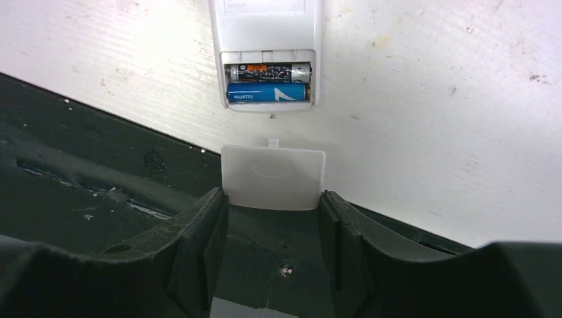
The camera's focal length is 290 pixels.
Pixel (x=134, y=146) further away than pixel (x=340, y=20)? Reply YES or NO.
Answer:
YES.
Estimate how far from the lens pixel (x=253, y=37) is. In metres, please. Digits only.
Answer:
0.140
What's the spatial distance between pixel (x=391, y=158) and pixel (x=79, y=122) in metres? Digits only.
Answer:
0.201
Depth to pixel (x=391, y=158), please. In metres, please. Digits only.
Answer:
0.186
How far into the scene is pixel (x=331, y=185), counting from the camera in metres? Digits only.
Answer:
0.197
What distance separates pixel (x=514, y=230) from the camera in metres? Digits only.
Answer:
0.210
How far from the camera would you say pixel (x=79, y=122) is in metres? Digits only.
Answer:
0.181
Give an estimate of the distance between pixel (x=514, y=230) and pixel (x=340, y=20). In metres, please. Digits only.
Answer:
0.199
